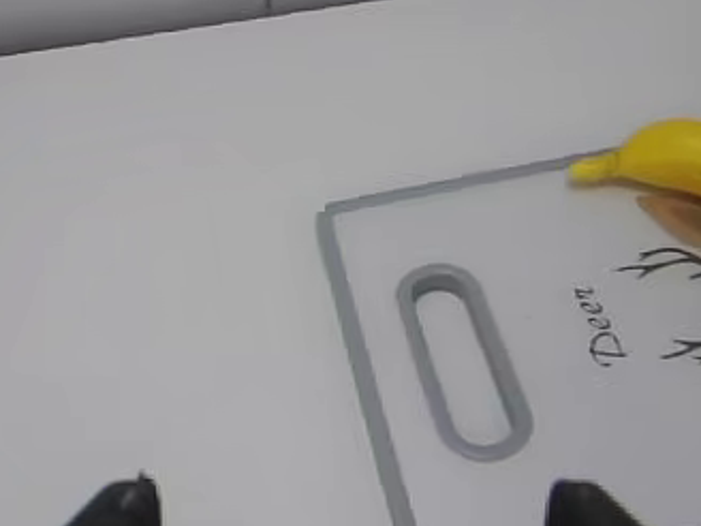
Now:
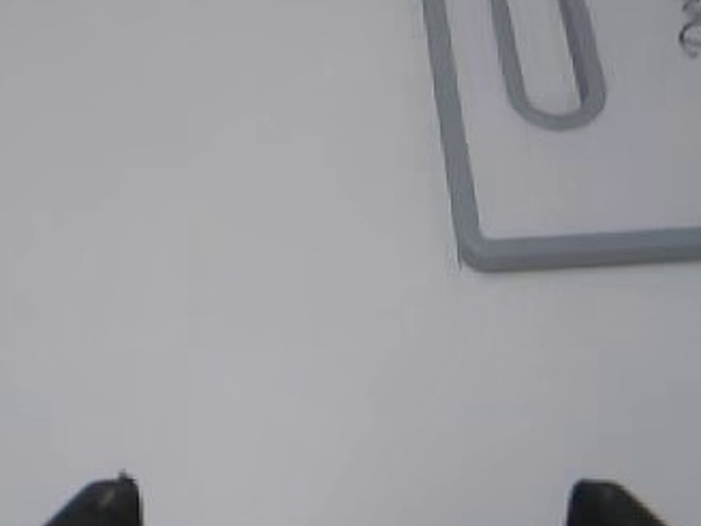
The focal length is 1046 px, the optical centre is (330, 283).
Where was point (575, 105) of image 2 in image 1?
[506, 432]
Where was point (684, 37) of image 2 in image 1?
[595, 348]
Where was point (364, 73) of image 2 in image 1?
[301, 429]
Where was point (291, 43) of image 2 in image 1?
[229, 409]
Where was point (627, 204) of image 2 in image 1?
out of view
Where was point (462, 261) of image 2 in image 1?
out of view
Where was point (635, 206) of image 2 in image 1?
out of view
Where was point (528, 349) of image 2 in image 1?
out of view
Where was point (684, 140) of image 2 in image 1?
[613, 451]
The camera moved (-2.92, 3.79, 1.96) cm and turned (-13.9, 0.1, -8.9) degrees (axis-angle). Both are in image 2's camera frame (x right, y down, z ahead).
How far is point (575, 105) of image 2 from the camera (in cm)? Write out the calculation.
In image 1: (506, 432)
Lens distortion: small
Corrected for the turn = (506, 432) rotated by (13.9, -0.1, 8.9) degrees = (497, 203)
Disparity in y = 203 - 105 = 98 px
Pixels from centre = 203 - 283 = -80 px
Depth = (focal length * move down - pixels from centre * move ahead) / disparity = (1046 * 3.79 - (-80) * 1.96) / 98 = (3964.34 - (-156.8)) / 98 = 4121.14 / 98 = 42.1 cm
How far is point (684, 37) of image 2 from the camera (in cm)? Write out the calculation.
In image 1: (595, 348)
Lens distortion: small
Corrected for the turn = (595, 348) rotated by (13.9, -0.1, 8.9) degrees = (602, 134)
Disparity in y = 134 - 37 = 97 px
Pixels from centre = 134 - 283 = -149 px
Depth = (focal length * move down - pixels from centre * move ahead) / disparity = (1046 * 3.79 - (-149) * 1.96) / 97 = (3964.34 - (-292.04)) / 97 = 4256.38 / 97 = 43.9 cm
